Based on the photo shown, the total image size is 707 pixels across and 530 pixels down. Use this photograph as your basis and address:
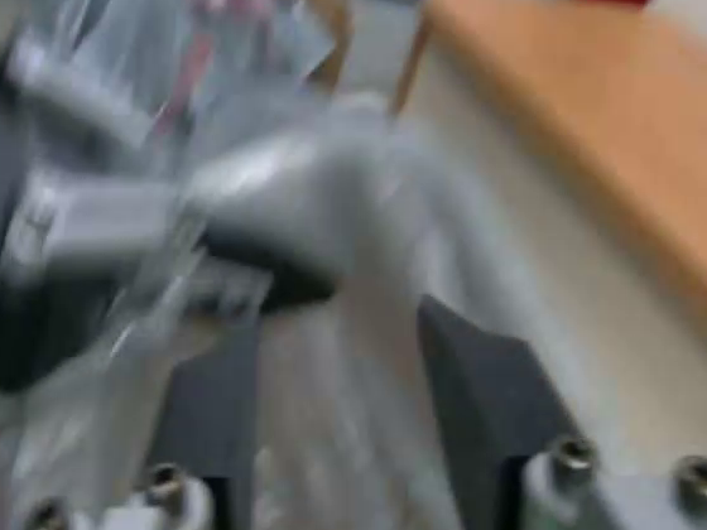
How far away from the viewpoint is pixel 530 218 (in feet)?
1.290

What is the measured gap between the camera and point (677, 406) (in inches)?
13.27

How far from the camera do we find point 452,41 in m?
0.418

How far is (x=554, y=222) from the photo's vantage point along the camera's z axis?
0.381 m

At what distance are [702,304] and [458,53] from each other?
186 mm

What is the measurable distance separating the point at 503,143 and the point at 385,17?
128.2cm

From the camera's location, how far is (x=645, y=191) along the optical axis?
13.37 inches

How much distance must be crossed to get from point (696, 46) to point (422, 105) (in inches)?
11.04

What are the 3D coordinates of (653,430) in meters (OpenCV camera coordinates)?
(0.162, 0.068, 0.349)

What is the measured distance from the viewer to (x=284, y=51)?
95.3 centimetres

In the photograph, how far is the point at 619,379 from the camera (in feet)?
1.186

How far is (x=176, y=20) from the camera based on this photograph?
0.675 meters

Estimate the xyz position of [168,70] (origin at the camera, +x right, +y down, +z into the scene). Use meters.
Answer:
(-0.201, -0.158, 0.655)

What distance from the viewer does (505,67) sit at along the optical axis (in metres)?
0.387

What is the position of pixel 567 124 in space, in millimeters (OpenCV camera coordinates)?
(120, -59, 362)
